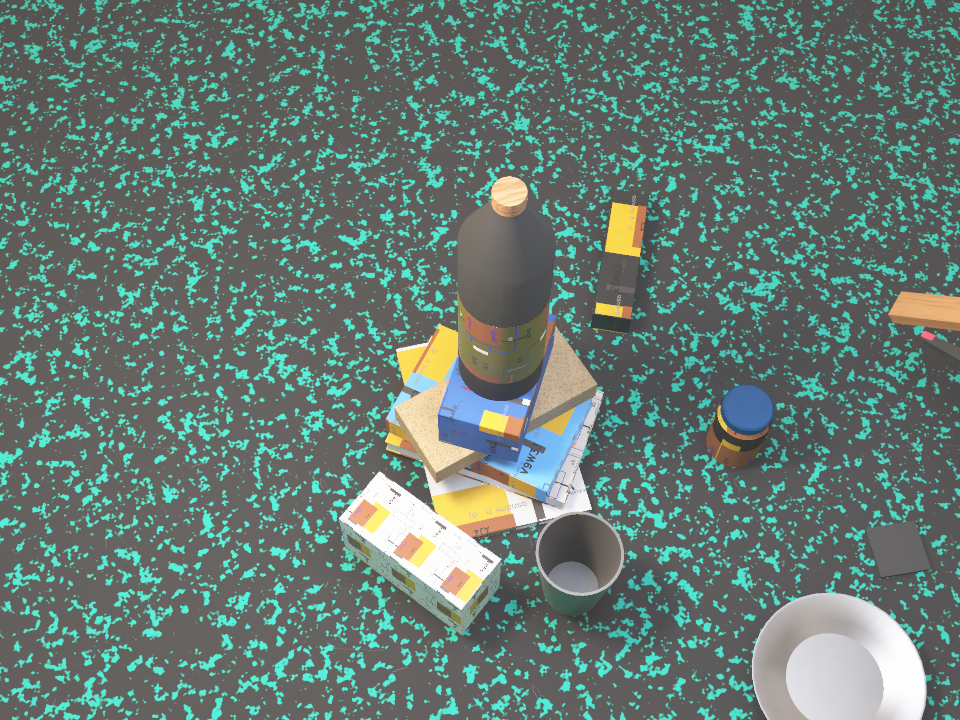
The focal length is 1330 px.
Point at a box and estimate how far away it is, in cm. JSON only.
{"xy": [420, 552], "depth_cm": 136.3}
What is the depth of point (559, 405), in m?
1.440
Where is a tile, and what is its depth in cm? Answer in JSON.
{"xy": [897, 549], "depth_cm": 146.3}
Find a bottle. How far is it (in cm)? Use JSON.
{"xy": [504, 293], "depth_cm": 117.2}
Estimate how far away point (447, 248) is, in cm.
164.4
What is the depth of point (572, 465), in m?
1.474
